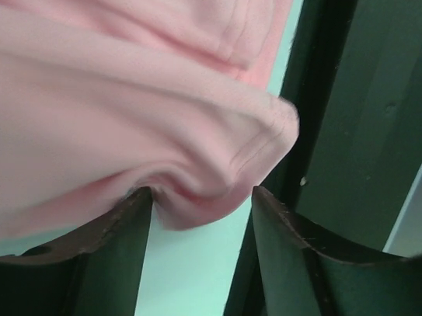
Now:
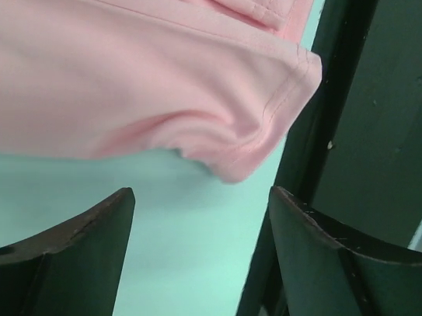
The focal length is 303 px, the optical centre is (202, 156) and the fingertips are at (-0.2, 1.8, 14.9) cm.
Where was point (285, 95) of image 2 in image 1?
[256, 150]
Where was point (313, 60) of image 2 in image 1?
[289, 115]
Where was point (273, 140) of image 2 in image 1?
[241, 195]
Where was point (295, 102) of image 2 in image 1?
[267, 159]
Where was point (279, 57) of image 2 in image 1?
[252, 113]
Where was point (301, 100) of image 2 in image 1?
[274, 157]
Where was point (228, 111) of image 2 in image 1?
[190, 162]
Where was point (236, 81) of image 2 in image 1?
[199, 133]
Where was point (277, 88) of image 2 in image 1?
[247, 142]
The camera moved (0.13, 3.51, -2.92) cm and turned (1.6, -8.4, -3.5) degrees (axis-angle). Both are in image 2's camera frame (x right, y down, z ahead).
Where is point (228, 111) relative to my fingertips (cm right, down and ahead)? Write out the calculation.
Match in image 1: (190, 162)
Lens distortion: small
Corrected for the turn = (190, 162) rotated by (-1.6, 8.4, 3.5) degrees = (234, 171)
Parallax in y = 171 - 111 = 60 px
Pixels from centre = 171 - 156 = 15 px
Depth = (focal length * move down - pixels from centre * move ahead) / parallax = (303 * 3.51 - 15 * (-2.92)) / 60 = (1063.53 - (-43.8)) / 60 = 1107.33 / 60 = 18.5 cm
Right of the camera = (x - centre x) * depth / focal length = (228 - 202) * 18.5 / 303 = 1.6 cm
Down from the camera = (y - centre y) * depth / focal length = (111 - 156) * 18.5 / 303 = -2.7 cm
Offset = (right, down, depth) - fingertips = (1.6, -2.7, 18.5) - (-0.2, 1.8, 14.9) = (1.8, -4.5, 3.6) cm
Between the fingers? no
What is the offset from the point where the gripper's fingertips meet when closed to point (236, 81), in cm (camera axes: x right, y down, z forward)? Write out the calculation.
Match in image 1: (199, 133)
Lens distortion: small
Corrected for the turn = (199, 133) rotated by (-1.6, 8.4, 3.5) degrees = (245, 143)
Parallax in y = 143 - 81 = 62 px
Pixels from centre = 143 - 156 = -13 px
Depth = (focal length * move down - pixels from centre * move ahead) / parallax = (303 * 3.51 - (-13) * (-2.92)) / 62 = (1063.53 - 37.96) / 62 = 1025.57 / 62 = 16.5 cm
Right of the camera = (x - centre x) * depth / focal length = (236 - 202) * 16.5 / 303 = 1.9 cm
Down from the camera = (y - centre y) * depth / focal length = (81 - 156) * 16.5 / 303 = -4.1 cm
Offset = (right, down, depth) - fingertips = (1.9, -4.1, 16.5) - (-0.2, 1.8, 14.9) = (2.1, -5.9, 1.6) cm
Between the fingers? no
